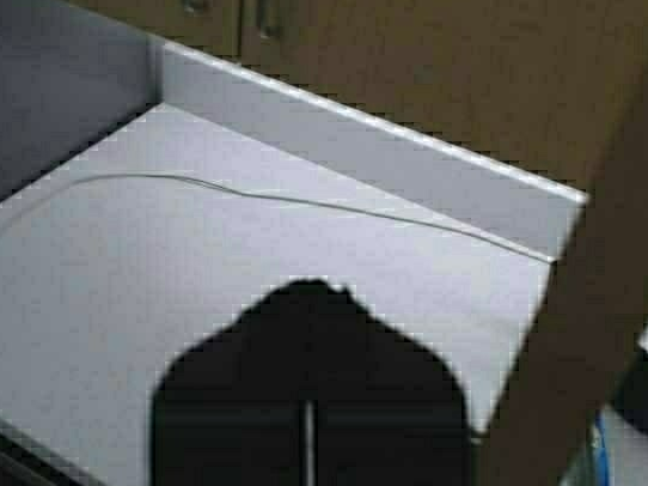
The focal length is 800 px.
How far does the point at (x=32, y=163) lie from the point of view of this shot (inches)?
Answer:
roughly 40.7 in
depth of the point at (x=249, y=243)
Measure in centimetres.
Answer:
roughly 96.7 cm
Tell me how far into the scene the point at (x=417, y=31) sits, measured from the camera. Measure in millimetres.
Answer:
roughly 591 mm
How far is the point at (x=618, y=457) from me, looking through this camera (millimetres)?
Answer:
roughly 757 mm
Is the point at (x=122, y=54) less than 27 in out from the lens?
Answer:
no
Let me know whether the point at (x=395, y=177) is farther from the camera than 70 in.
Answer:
no
